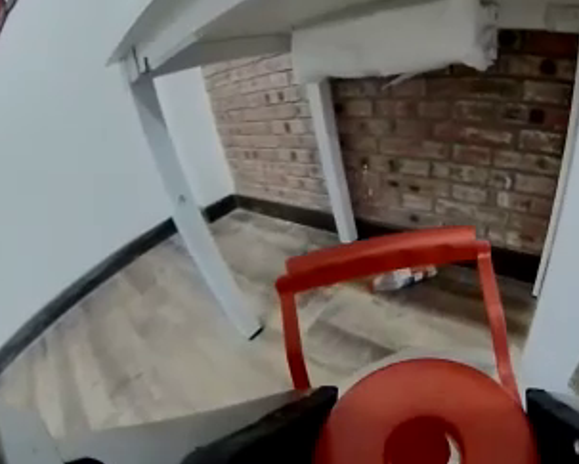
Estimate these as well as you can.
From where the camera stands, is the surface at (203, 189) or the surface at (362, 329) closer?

I'd say the surface at (362, 329).

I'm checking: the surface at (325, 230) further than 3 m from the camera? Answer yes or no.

No.

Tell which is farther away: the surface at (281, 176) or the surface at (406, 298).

The surface at (281, 176) lies farther out.

